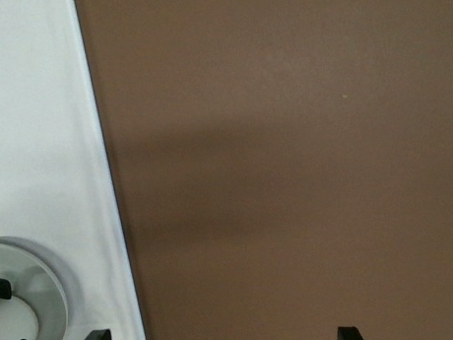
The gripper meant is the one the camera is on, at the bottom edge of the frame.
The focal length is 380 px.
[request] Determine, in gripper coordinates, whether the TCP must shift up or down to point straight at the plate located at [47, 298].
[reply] Down
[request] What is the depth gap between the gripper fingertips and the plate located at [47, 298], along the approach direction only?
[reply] 314 millimetres
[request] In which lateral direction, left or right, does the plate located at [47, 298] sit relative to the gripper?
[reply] Left
